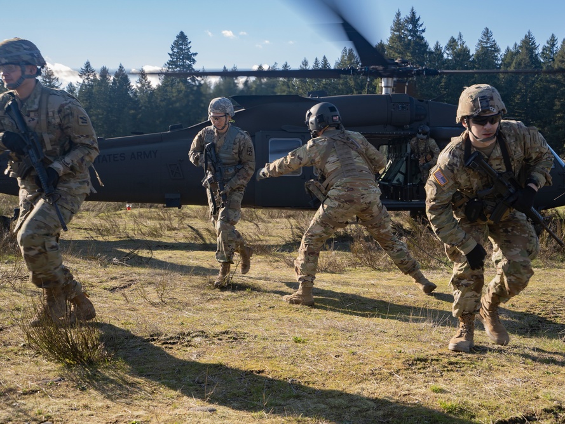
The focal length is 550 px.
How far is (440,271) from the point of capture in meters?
7.33

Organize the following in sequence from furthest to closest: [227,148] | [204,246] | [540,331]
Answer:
1. [204,246]
2. [227,148]
3. [540,331]

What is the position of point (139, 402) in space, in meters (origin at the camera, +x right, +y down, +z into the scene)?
(-0.82, 1.09, 3.18)

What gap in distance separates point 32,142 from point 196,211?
10.3 meters

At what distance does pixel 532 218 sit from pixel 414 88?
7.01 m

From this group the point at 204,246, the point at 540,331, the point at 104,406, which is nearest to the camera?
the point at 104,406

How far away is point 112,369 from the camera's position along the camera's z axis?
11.9ft

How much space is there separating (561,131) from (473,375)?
4158 centimetres

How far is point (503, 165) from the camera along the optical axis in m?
4.09

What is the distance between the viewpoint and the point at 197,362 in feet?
12.6

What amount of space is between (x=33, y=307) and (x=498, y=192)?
12.2 ft

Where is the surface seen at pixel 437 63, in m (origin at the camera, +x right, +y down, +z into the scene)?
(13.79, -13.17, 48.92)

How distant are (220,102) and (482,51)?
66090mm

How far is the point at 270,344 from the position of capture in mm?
4174

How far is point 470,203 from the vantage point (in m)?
4.11

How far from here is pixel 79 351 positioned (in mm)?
3667

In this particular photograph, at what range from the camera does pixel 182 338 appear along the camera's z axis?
4.32 meters

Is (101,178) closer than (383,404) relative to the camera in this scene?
No

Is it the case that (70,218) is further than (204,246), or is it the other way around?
(204,246)

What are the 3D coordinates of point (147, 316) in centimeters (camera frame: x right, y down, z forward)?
(-119, 92, 491)

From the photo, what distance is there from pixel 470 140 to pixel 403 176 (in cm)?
640

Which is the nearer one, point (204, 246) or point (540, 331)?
point (540, 331)

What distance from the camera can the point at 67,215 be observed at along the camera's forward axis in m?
4.31
